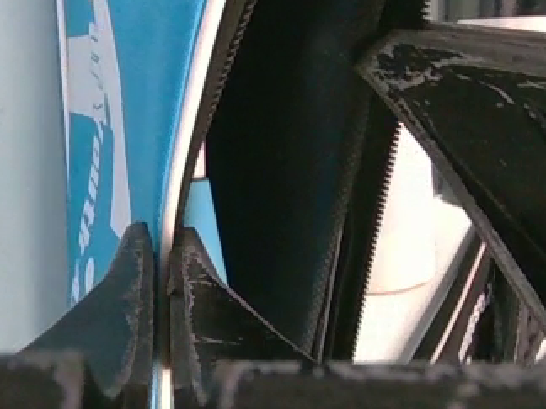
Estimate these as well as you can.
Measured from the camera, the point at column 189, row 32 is 4.5 inches away.
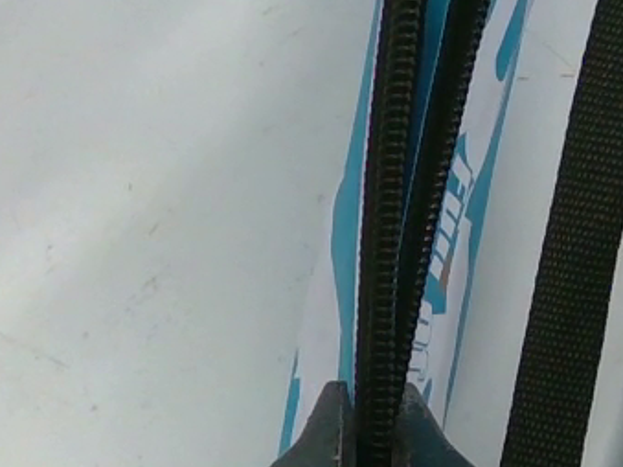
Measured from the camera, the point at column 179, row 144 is 11.5 inches away.
